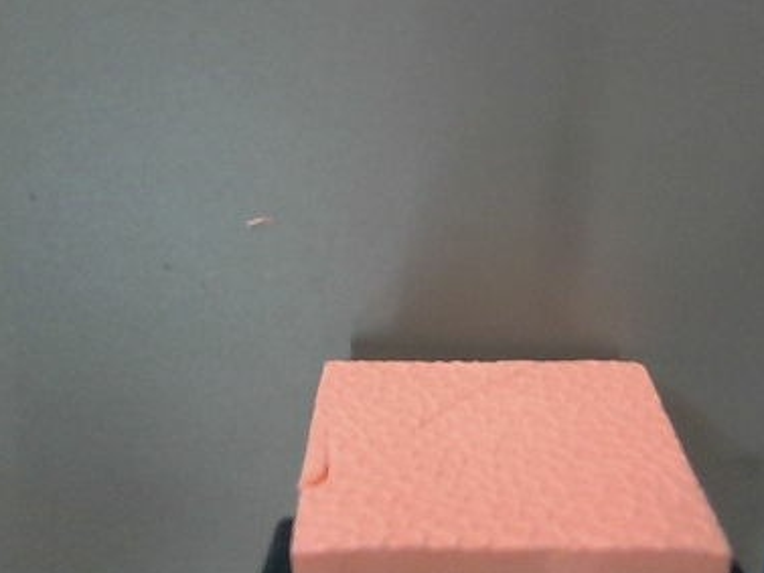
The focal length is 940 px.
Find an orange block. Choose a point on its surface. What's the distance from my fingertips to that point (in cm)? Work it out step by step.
Where the fingertips would meet: pixel (489, 566), depth ≈ 16.0 cm
Orange block: pixel (511, 543), depth ≈ 11.7 cm
Forward = object depth - fingertip depth = 11.7 - 16.0 = -4.3 cm
Right of the fingertips ≈ -0.1 cm
Down from the fingertips ≈ -1.9 cm
Distance = sqrt(forward^2 + right^2 + down^2) = sqrt((-4.3)^2 + (-0.1)^2 + (-1.9)^2) = 4.7 cm
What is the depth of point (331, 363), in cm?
16.1
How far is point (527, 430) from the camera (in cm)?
14.2
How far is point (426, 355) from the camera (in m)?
0.18
